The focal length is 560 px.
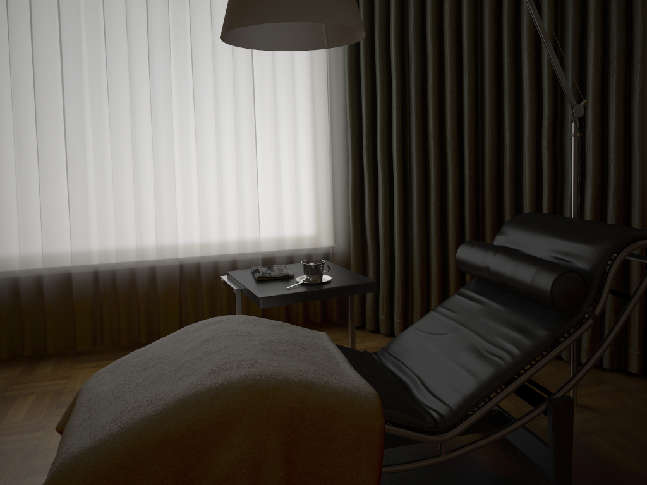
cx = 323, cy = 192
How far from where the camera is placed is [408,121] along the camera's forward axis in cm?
306

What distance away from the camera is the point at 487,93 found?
111 inches

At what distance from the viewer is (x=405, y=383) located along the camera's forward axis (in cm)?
177

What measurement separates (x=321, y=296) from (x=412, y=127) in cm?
120

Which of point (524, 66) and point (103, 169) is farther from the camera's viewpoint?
point (103, 169)

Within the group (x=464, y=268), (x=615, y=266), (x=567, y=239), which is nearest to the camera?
(x=615, y=266)

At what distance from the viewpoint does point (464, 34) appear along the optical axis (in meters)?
2.83

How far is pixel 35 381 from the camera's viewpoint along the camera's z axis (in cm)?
266

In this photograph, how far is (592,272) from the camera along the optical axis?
1.63m

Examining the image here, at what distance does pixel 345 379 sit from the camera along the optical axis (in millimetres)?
1519

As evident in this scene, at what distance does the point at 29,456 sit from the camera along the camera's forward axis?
6.55 ft

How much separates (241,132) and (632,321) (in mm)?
2152

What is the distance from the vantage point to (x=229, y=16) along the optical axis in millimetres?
1618

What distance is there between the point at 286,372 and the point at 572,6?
7.00 feet

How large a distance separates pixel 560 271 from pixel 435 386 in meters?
0.50

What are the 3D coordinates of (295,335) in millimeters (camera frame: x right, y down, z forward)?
(-92, 466, 1821)

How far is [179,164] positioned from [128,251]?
0.55m

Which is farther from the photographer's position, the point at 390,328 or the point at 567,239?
the point at 390,328

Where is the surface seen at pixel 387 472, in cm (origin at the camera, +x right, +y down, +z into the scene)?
(17, 74, 147)

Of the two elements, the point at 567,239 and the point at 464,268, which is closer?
the point at 567,239

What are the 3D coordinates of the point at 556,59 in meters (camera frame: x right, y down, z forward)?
(0.88, -0.50, 2.11)

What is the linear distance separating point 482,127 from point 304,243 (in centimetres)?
119

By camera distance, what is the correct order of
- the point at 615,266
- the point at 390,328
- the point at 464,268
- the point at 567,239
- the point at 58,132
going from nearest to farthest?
the point at 615,266
the point at 567,239
the point at 464,268
the point at 58,132
the point at 390,328
